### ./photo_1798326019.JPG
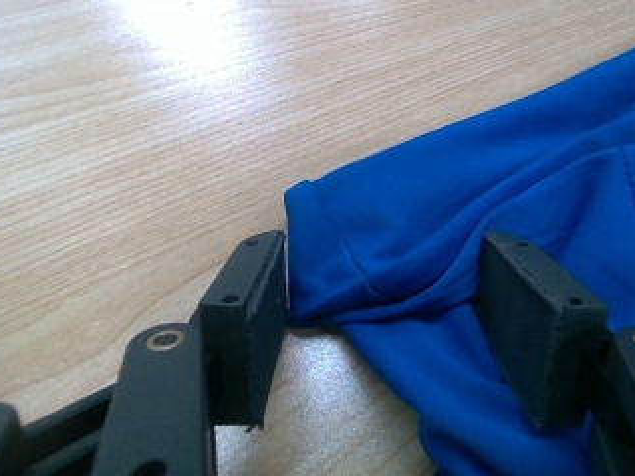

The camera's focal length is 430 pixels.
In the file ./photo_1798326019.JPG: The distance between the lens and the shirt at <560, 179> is 11 centimetres.
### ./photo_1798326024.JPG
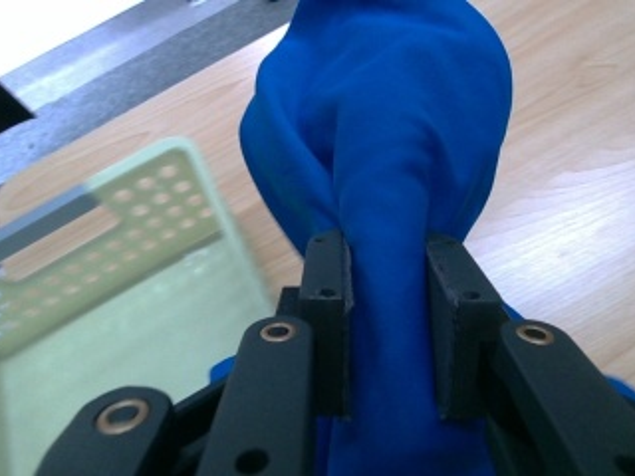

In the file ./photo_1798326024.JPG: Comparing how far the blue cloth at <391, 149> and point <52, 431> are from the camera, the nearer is the blue cloth at <391, 149>.
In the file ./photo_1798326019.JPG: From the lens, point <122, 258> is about 12 centimetres away.
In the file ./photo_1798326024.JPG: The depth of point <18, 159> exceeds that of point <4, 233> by 122 centimetres.
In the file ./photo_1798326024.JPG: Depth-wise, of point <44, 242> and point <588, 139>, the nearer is point <588, 139>.
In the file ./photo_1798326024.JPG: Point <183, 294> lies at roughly 30 centimetres from the camera.
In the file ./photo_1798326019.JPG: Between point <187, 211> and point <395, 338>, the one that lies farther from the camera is point <187, 211>.
